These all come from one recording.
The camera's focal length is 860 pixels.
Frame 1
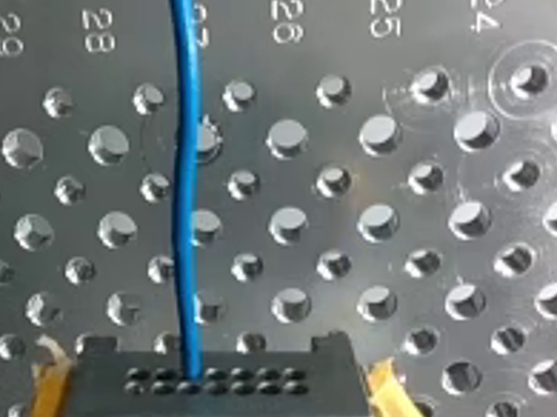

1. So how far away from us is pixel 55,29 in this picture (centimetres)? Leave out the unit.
18.4
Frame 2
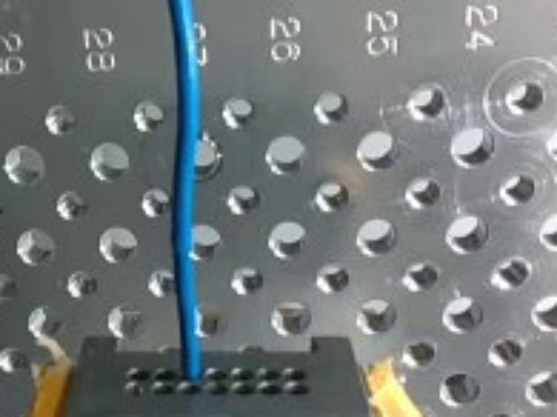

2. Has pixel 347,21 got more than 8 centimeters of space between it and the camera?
Yes.
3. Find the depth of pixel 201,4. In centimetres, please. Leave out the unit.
18.4
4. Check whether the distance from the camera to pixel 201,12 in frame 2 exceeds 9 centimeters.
Yes.
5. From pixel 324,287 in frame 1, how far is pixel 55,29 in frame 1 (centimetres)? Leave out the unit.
8.3
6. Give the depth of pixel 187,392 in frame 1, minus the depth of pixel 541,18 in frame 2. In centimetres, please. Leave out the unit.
-7.1
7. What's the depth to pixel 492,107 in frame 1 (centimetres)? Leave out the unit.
19.0
